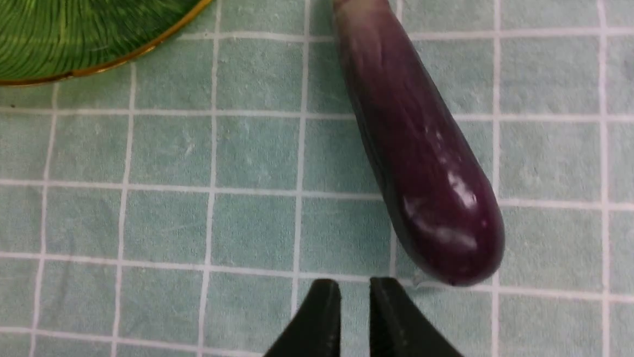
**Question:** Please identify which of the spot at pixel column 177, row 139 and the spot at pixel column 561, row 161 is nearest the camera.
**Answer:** the spot at pixel column 561, row 161

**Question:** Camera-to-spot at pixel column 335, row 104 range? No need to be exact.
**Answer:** 254 millimetres

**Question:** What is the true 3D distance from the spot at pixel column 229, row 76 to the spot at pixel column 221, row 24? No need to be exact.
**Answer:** 28 millimetres

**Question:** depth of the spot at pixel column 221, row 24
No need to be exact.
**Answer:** 266 millimetres

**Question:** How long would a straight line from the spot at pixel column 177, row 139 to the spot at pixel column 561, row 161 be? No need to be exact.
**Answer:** 193 millimetres

